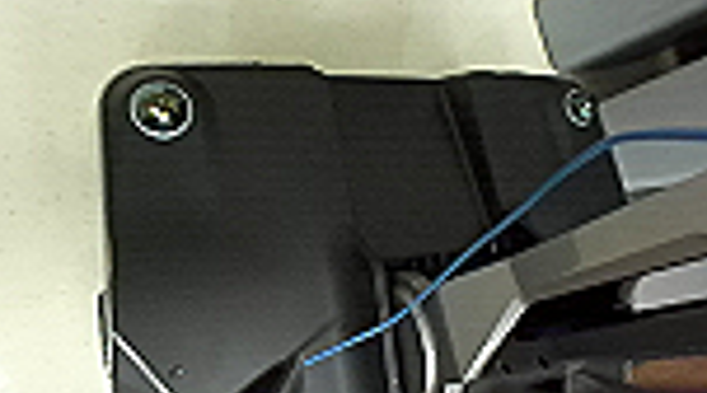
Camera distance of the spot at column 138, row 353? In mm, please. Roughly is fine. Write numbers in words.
Three hundred fifty-six millimetres.
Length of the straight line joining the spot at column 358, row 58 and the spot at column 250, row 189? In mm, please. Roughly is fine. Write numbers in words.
Five hundred millimetres.
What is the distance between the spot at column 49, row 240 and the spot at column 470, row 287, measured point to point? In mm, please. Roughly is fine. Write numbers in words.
Five hundred seventy-eight millimetres.
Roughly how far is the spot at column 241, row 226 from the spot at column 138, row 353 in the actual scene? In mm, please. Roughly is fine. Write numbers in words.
One hundred thirty-three millimetres.
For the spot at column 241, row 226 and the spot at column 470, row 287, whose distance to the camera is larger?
The spot at column 241, row 226.
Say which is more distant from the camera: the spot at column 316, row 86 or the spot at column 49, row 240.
The spot at column 49, row 240.
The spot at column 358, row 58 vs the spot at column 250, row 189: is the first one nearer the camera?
No.
